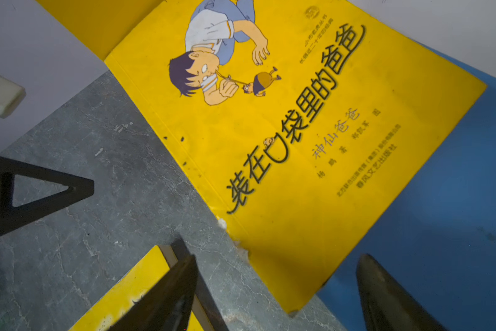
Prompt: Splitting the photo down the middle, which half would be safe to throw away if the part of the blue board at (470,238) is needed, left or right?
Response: left

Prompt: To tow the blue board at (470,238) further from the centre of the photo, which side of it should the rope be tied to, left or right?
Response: right

